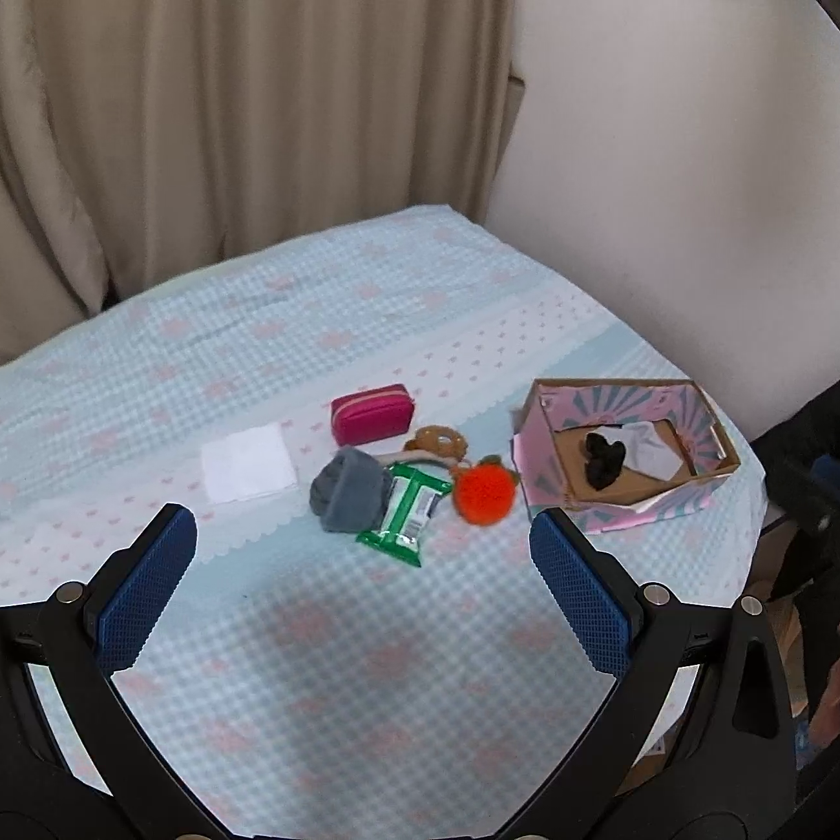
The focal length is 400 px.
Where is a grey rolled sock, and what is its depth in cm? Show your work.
Position in the image: (347, 490)
Edge pixels: (335, 533), (365, 453)
Span in pixels = sqrt((365 - 335)^2 + (533 - 453)^2) = 85 px
Actual span: about 9.5 cm
Depth = focal length * actual span / span in pixels = 400 * 9.5 / 85 = 44.7 cm
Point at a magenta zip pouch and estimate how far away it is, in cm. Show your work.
Position in the image: (372, 413)
Edge pixels: (331, 426), (415, 405)
Span in pixels = sqrt((415 - 331)^2 + (426 - 405)^2) = 87 px
Actual span: about 10.9 cm
Depth = focal length * actual span / span in pixels = 400 * 10.9 / 87 = 50.1 cm
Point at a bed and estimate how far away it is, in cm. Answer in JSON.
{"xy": [364, 647], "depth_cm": 35.9}
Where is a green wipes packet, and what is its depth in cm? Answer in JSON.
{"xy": [405, 510], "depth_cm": 43.3}
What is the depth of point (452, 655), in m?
0.351
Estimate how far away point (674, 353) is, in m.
0.759
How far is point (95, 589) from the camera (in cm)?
6.5
